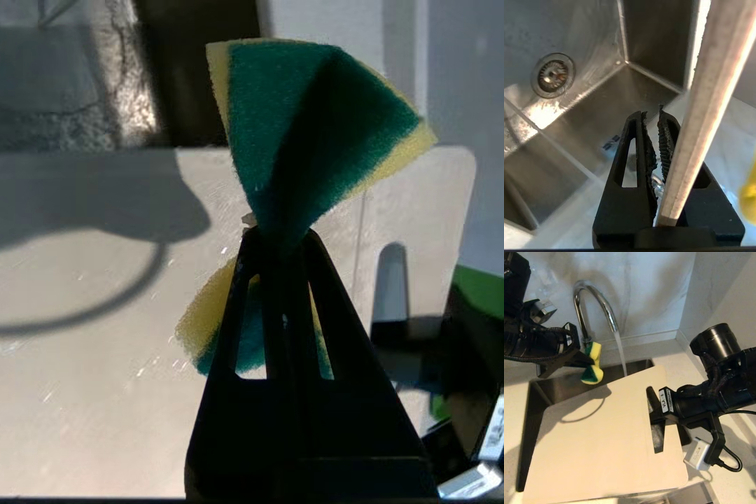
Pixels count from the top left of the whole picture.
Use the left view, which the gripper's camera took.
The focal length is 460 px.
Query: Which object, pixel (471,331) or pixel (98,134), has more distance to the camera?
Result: Pixel (98,134)
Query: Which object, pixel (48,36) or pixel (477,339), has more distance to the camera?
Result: Pixel (48,36)
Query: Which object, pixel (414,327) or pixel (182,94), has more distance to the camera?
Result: Pixel (182,94)
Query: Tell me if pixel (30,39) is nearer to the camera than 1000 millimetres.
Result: Yes
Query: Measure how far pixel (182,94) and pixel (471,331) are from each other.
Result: ~430 millimetres
